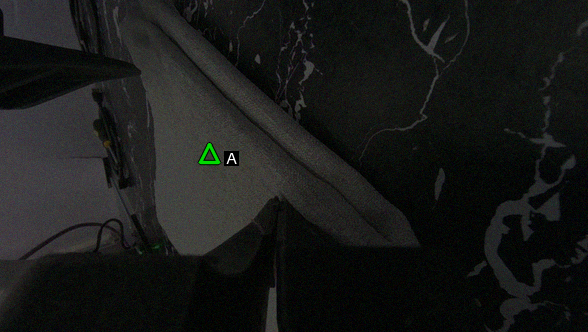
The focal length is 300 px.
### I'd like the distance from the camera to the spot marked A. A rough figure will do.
Approximately 21 centimetres

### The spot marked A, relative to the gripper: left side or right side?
Left

